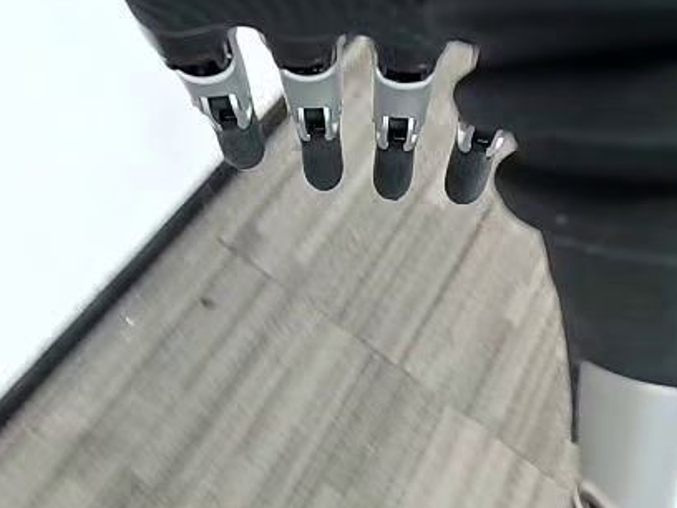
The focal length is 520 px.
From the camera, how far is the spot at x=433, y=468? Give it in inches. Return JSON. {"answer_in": 23.4}
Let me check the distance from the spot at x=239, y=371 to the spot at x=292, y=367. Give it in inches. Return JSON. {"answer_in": 2.4}
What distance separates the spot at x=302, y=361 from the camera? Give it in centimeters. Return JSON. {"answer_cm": 60.8}
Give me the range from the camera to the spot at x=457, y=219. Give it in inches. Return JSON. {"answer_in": 29.6}
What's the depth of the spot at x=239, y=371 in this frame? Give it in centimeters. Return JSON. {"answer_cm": 58.5}
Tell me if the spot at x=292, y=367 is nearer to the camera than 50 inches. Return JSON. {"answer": true}
